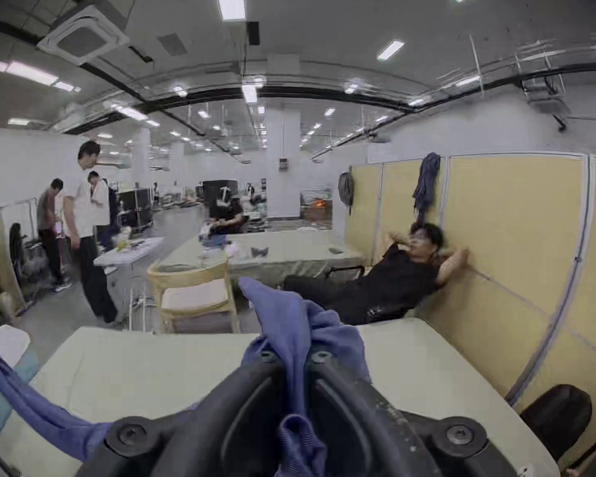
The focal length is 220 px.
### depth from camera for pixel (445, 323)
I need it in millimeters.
1208mm

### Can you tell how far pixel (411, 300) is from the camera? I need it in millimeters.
1148mm

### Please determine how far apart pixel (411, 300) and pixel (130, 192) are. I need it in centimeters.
703.6cm

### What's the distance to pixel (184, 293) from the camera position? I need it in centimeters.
146.1cm

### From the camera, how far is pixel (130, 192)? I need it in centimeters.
522.4cm

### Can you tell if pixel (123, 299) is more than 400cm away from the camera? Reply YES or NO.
NO

